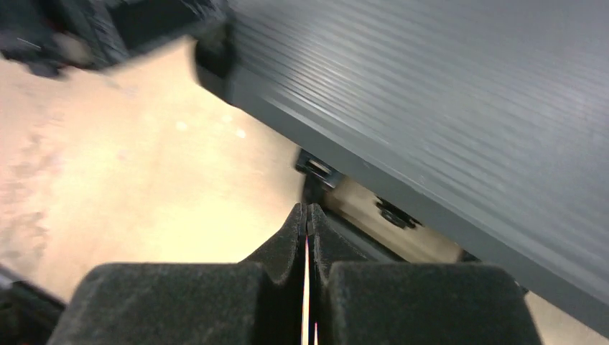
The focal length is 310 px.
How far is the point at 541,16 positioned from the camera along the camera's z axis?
130 millimetres

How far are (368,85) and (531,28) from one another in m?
0.072

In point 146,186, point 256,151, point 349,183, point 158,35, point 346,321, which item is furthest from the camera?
point 146,186

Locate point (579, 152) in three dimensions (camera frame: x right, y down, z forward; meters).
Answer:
(0.107, -0.010, 0.122)

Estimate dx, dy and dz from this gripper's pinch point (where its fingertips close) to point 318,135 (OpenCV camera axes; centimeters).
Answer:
(0.6, -3.7, 1.1)

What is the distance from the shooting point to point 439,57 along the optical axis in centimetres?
14.3

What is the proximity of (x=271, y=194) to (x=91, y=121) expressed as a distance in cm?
25.1

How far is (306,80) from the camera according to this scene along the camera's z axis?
6.48 inches

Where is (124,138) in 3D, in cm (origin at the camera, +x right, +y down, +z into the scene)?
(-20.5, -4.3, 34.1)

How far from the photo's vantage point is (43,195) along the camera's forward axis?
1.245ft

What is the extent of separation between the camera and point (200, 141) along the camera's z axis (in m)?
0.305

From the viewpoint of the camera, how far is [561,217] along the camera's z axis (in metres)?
0.123

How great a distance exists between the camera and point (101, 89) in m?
0.360

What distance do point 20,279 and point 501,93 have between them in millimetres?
531

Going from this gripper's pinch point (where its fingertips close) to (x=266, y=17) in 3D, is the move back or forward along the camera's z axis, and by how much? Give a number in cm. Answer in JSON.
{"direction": "forward", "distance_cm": 2.7}

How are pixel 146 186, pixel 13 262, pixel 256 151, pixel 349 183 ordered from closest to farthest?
pixel 349 183
pixel 256 151
pixel 146 186
pixel 13 262

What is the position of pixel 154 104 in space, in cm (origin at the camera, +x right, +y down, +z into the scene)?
(-16.7, -7.8, 33.0)

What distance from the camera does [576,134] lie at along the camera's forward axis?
123 mm

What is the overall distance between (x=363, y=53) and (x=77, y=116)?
0.375m

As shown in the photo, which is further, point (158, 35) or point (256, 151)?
point (256, 151)

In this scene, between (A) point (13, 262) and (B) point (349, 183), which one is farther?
(A) point (13, 262)

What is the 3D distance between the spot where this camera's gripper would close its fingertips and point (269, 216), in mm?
130

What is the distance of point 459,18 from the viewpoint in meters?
0.142

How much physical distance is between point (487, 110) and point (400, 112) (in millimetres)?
37

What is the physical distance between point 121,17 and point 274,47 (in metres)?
0.074

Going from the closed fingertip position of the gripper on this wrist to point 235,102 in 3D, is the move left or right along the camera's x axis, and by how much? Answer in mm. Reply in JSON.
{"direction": "left", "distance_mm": 43}

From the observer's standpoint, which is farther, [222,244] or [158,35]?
[222,244]
